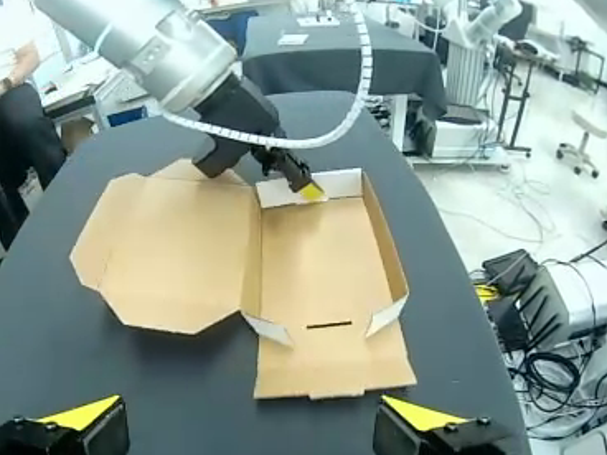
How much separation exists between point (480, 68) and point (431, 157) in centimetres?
65.6

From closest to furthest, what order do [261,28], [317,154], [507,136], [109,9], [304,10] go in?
[109,9], [317,154], [261,28], [507,136], [304,10]

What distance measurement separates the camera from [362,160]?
555mm

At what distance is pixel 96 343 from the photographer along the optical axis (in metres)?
0.323

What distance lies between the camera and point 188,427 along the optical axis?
25.8 centimetres

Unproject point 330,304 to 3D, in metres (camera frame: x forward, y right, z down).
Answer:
(0.347, 0.029, 0.077)

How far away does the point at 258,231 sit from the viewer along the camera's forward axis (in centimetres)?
40.7

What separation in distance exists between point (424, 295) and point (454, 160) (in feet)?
5.326

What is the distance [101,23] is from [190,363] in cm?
34.6

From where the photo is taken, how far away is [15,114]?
885 millimetres

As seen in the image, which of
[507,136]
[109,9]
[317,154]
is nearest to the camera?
[109,9]

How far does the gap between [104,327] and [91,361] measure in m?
0.046

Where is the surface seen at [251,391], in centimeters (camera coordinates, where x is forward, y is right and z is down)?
(28.6, -4.4, 14.7)

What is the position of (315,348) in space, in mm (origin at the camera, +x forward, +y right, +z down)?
(308, 13, 111)

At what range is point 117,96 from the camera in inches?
125.00

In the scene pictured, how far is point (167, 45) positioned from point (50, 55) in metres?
4.169

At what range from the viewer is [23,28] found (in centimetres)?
228.6

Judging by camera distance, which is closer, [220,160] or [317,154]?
[220,160]

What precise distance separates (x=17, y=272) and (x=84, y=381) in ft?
0.916

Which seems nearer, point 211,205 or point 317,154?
point 211,205

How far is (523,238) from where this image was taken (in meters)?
1.473

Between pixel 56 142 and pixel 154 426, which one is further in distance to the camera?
pixel 56 142

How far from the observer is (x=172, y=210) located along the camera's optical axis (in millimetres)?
363
